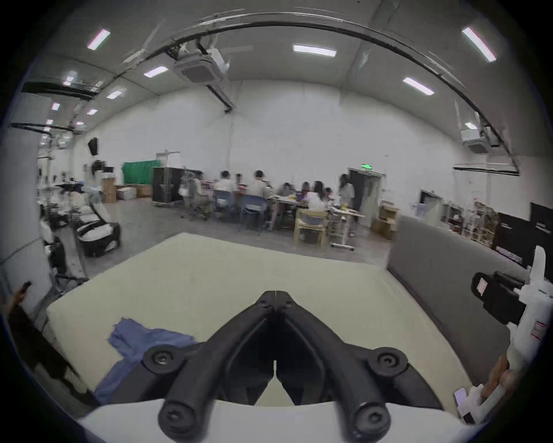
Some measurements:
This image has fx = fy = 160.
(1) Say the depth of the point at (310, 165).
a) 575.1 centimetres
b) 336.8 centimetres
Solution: a) 575.1 centimetres
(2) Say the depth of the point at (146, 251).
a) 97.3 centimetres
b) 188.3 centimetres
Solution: a) 97.3 centimetres
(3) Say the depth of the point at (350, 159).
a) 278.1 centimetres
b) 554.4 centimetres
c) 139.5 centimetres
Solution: b) 554.4 centimetres
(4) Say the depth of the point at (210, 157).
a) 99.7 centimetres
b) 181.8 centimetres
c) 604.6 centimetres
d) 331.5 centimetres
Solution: c) 604.6 centimetres
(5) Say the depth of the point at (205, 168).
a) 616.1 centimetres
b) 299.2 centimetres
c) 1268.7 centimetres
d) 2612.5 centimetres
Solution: a) 616.1 centimetres
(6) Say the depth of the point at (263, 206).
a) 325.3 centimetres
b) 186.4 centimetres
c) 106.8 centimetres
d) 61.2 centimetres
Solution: a) 325.3 centimetres
